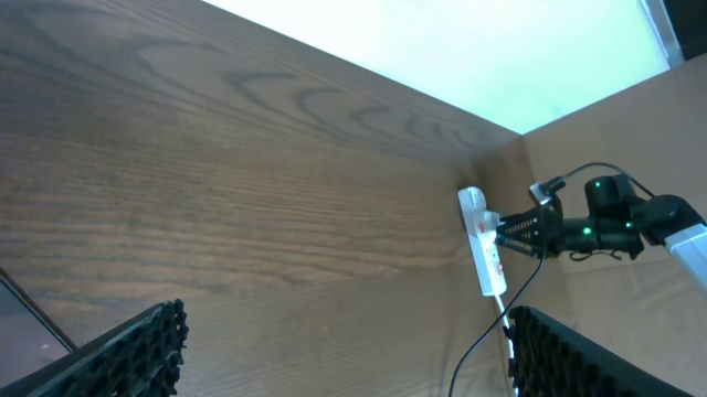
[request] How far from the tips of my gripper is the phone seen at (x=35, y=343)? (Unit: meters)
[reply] ~0.277 m
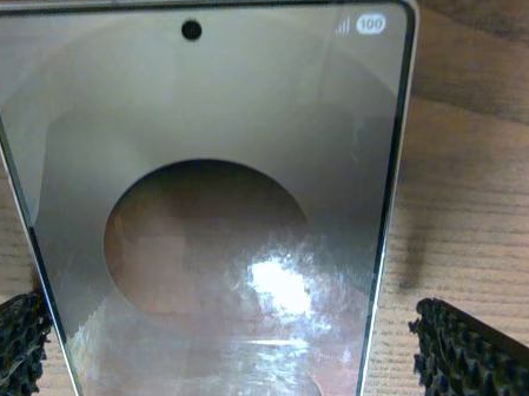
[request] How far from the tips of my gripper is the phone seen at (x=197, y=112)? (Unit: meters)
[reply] ~0.052 m
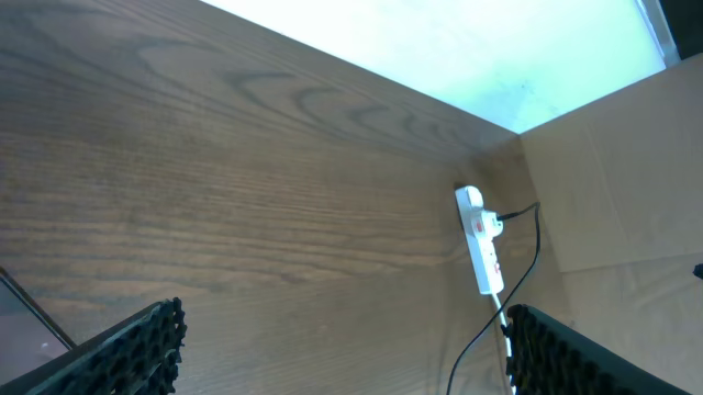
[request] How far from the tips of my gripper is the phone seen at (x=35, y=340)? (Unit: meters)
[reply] ~0.277 m
